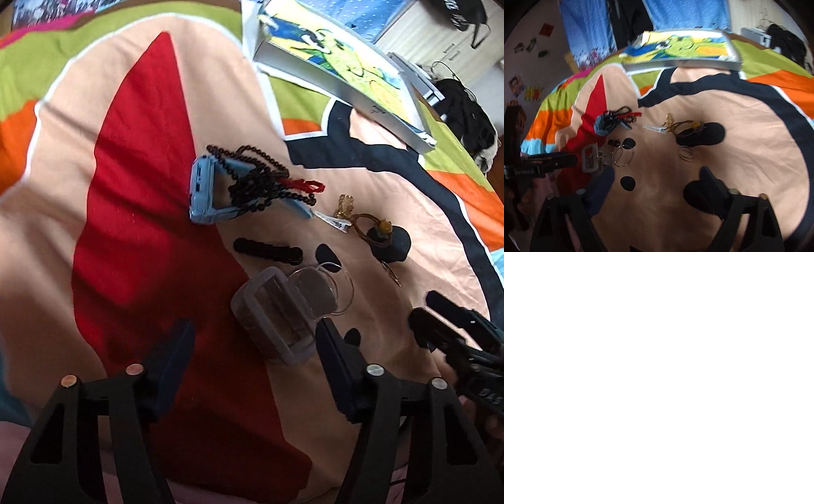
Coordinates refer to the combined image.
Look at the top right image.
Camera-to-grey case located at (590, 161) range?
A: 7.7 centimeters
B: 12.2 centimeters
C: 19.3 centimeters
C
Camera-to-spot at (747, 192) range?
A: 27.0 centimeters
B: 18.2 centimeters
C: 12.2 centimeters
C
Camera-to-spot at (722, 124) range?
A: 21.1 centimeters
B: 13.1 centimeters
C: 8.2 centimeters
A
